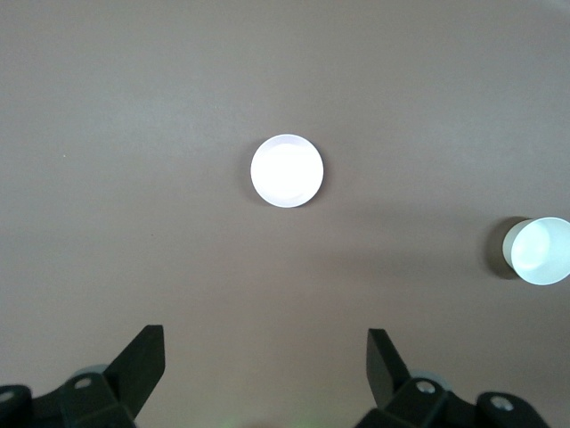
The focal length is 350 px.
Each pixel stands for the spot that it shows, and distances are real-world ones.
The distance from point (166, 189) to point (307, 96) is 29.6cm.
The distance from point (248, 341) to point (166, 53) is 53.3cm.
The distance from point (45, 103) to point (526, 275) is 88.9cm.
The z-distance from the camera to point (166, 189) is 61.5cm.
